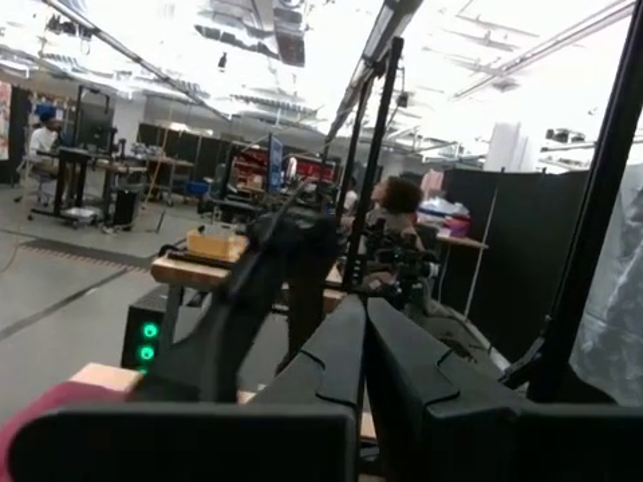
how far the surface at (x=480, y=202) from the surface at (x=292, y=47)
Answer in metres. Return JSON.
Answer: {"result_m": 2.57}
What's nearer the camera in this picture, the surface at (x=545, y=391) or the surface at (x=496, y=58)? Return JSON.
Answer: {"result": "surface at (x=545, y=391)"}
From the camera, how far is the surface at (x=565, y=107), in metres? Return JSON.
Answer: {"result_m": 4.32}
Does the surface at (x=531, y=259) lie beyond 2 metres of the camera? Return JSON.
Answer: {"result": true}
